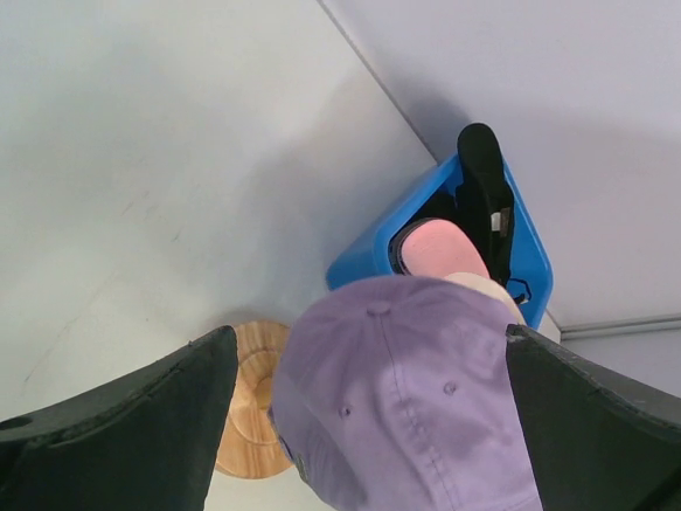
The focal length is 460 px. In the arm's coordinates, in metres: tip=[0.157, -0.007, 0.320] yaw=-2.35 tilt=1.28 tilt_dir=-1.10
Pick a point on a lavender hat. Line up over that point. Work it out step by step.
Lavender hat: pixel (395, 418)
Spot straight below the gripper: (86, 380)
Error right in the picture ≈ 0.080 m
Error up in the picture ≈ -0.027 m
Picture right, in the arm's axes = (cos(yaw), sin(yaw)) = (cos(-2.35), sin(-2.35)) = (-0.703, -0.711)
Picture up, in the arm's axes = (-sin(yaw), cos(yaw)) = (0.711, -0.703)
Move = error right × picture right + error up × picture up = 0.080 × (-0.703, -0.711) + (-0.027) × (0.711, -0.703) = (-0.075, -0.038) m
Target = tip + move = (0.157, -0.007) + (-0.075, -0.038) = (0.082, -0.045) m
Length of the move = √((-0.075)² + (-0.038)²) = 0.084 m
Lined up to begin with (within 0.02 m)? 0.084 ≥ 0.02, so no
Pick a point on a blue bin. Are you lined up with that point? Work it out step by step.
Blue bin: pixel (365, 260)
Spot straight below the gripper: (86, 380)
Error right in the picture ≈ 0.226 m
Error up in the picture ≈ 0.132 m
Picture right, in the arm's axes = (cos(yaw), sin(yaw)) = (cos(-2.35), sin(-2.35)) = (-0.703, -0.711)
Picture up, in the arm's axes = (-sin(yaw), cos(yaw)) = (0.711, -0.703)
Move = error right × picture right + error up × picture up = 0.226 × (-0.703, -0.711) + 0.132 × (0.711, -0.703) = (-0.065, -0.253) m
Target = tip + move = (0.157, -0.007) + (-0.065, -0.253) = (0.092, -0.260) m
Length of the move = √((-0.065)² + (-0.253)²) = 0.261 m
Lined up (within 0.02 m)? 0.261 ≥ 0.02, so no
